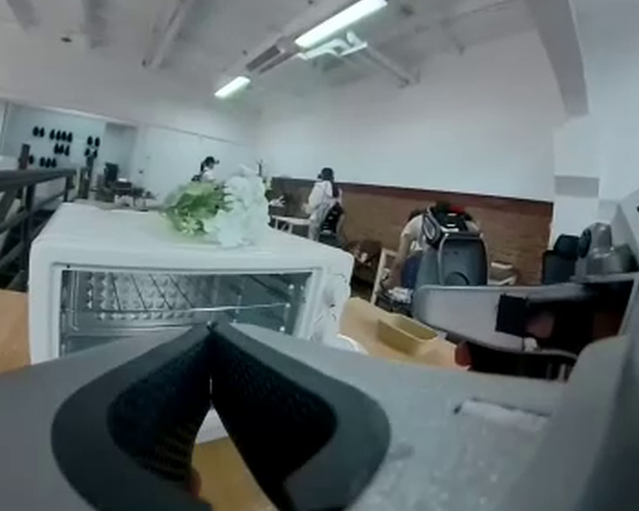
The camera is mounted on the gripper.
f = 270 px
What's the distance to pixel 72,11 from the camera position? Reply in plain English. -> The range from the camera to pixel 72,11 is 1.98 m.
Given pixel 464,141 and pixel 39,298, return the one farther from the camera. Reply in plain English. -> Between pixel 464,141 and pixel 39,298, the more distant from the lens is pixel 464,141.
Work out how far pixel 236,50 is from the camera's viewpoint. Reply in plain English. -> The depth of pixel 236,50 is 3.59 m.
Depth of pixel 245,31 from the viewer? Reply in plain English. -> Measured from the camera, pixel 245,31 is 3.09 m away.
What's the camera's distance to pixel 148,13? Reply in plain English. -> From the look of it, pixel 148,13 is 2.47 m from the camera.
